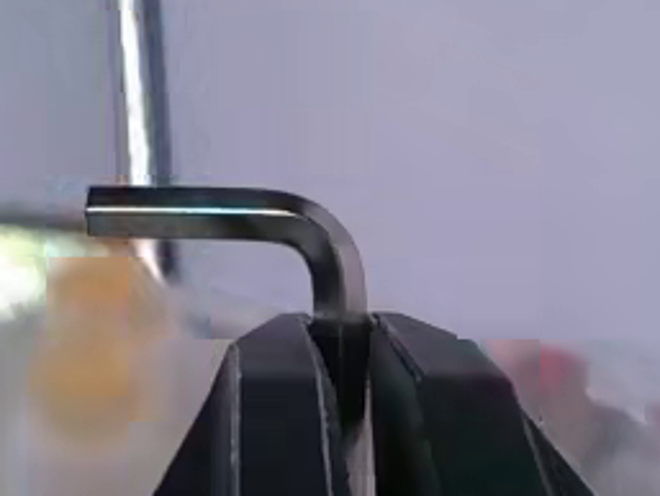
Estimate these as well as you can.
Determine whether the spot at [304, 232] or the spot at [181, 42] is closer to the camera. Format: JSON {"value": "spot at [304, 232]"}
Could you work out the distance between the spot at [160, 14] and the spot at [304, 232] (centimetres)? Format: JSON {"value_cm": 69.8}
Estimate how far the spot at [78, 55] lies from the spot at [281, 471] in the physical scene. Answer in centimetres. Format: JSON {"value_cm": 79.0}
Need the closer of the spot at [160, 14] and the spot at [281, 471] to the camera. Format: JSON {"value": "spot at [281, 471]"}
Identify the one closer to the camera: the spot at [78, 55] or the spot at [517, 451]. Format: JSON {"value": "spot at [517, 451]"}
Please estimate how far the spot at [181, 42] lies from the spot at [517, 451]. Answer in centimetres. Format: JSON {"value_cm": 73.6}
